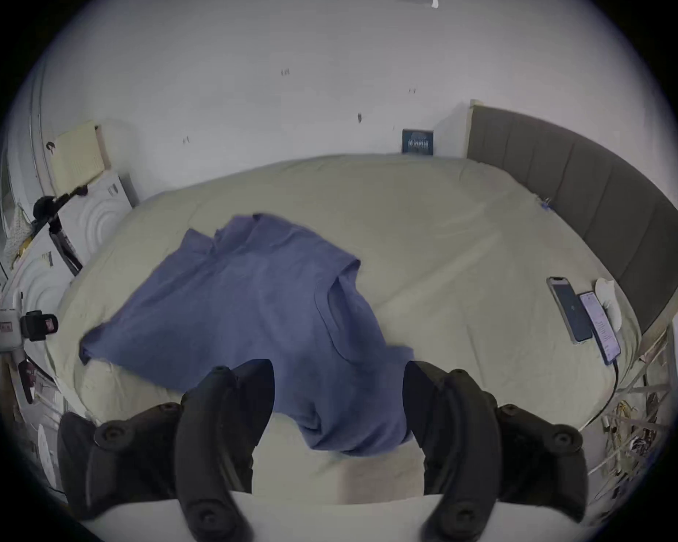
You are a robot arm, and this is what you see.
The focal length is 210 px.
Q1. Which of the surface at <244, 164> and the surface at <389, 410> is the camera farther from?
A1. surface at <244, 164>

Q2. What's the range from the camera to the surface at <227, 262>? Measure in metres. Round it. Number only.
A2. 0.35

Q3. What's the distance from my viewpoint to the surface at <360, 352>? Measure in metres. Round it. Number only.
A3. 0.21

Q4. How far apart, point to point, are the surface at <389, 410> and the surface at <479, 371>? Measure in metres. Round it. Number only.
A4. 0.13

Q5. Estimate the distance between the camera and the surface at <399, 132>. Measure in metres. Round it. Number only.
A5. 0.88

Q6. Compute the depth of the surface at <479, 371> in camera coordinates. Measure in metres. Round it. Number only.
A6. 0.19

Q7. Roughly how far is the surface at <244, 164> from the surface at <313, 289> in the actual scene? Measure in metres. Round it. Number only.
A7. 1.02

